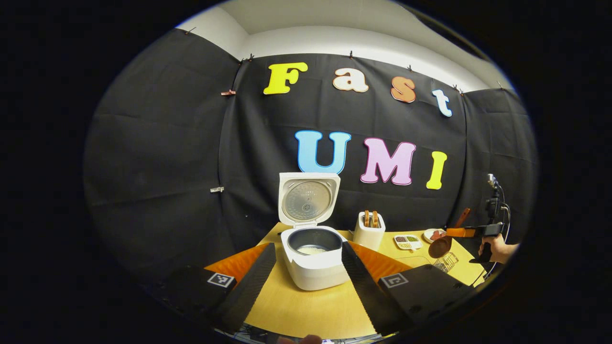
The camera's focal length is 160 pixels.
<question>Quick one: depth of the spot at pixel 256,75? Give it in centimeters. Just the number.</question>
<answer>83.4</answer>
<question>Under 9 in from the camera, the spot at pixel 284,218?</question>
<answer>Nope</answer>
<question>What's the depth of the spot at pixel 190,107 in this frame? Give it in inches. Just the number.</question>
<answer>22.6</answer>
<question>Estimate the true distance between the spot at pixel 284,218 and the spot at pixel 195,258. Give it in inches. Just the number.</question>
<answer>28.4</answer>
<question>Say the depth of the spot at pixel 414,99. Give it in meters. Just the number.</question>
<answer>0.722</answer>
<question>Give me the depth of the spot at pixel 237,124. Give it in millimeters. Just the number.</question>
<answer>899</answer>
